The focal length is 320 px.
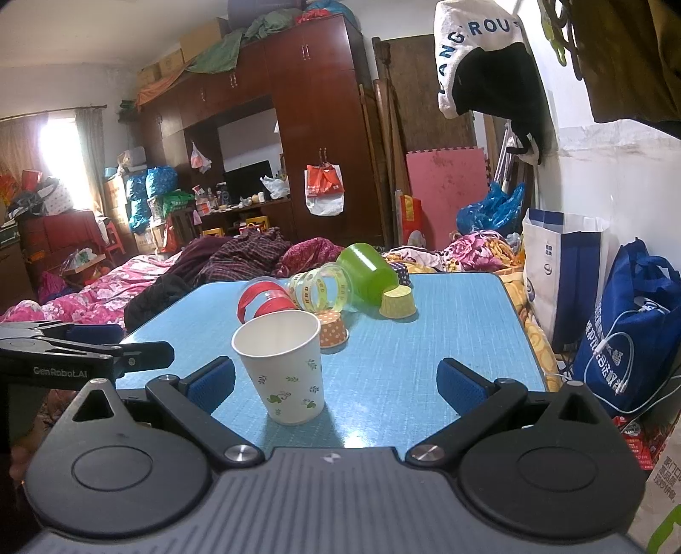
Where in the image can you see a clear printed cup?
[317, 290]

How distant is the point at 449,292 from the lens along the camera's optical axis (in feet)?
1.392

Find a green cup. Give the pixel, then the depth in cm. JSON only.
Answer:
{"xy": [365, 272], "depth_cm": 40.8}

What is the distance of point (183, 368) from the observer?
34.0cm

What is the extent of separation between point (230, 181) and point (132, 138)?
168.4cm

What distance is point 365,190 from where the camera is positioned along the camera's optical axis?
7.733 feet

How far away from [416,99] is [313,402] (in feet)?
9.185

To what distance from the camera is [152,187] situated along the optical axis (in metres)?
2.662

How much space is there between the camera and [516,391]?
0.257 feet

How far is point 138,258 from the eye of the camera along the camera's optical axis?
6.814ft

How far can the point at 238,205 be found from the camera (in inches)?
112.05

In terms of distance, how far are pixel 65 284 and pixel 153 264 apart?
113.1 cm

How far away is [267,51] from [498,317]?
9.303 feet

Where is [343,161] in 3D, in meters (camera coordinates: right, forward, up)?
(0.045, 2.325, 0.976)

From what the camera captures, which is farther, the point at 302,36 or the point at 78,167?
the point at 78,167

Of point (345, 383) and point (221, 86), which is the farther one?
point (221, 86)

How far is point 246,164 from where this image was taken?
10.117 feet

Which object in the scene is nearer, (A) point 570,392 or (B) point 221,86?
(A) point 570,392

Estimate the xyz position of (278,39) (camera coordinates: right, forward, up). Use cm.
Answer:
(-50.5, 205.2, 210.0)
